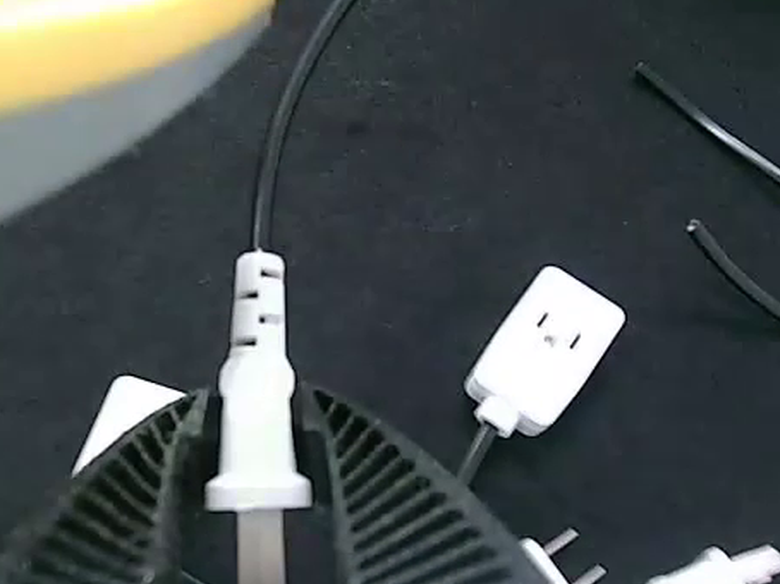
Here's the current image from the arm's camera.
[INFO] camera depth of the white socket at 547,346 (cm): 24
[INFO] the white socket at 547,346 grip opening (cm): 3
